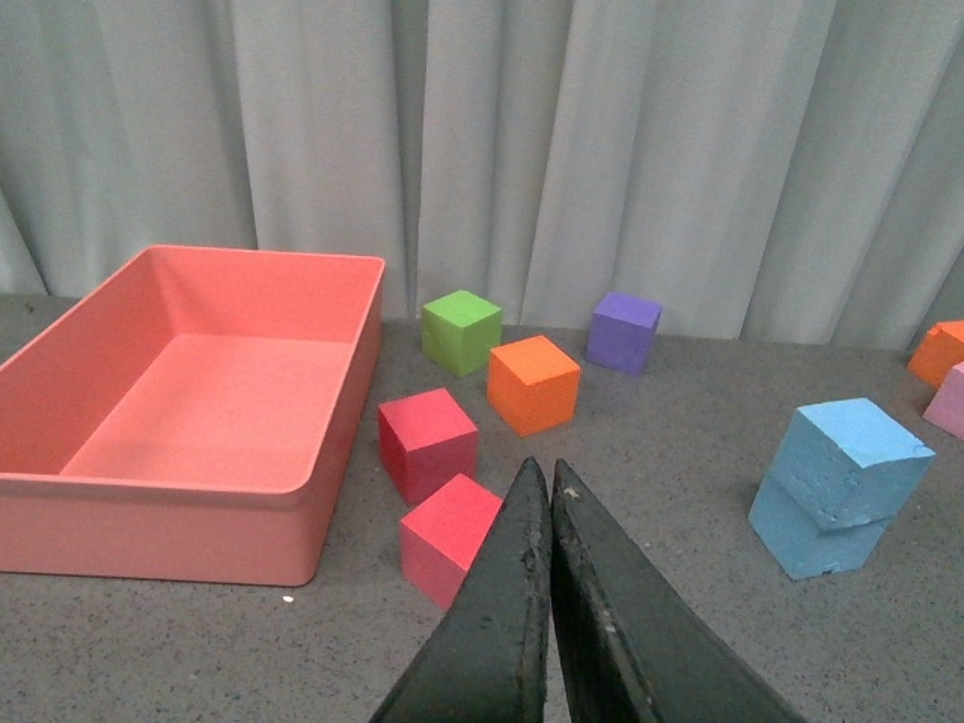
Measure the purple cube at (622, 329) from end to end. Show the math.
Actual span ≈ 8.1 cm
Edges: (612, 367), (631, 296)
Span in the image = sqrt((631 - 612)^2 + (367 - 296)^2) = 73 px
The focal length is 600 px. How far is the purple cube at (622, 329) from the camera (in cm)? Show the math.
Depth = focal length * actual span / span in the image = 600 * 8.1 / 73 = 66.6 cm
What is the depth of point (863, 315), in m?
0.723
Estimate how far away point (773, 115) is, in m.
0.581
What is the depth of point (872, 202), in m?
0.618
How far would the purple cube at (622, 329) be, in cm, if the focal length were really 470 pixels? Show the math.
Depth = focal length * actual span / span in the image = 470 * 8.1 / 73 = 52.2 cm
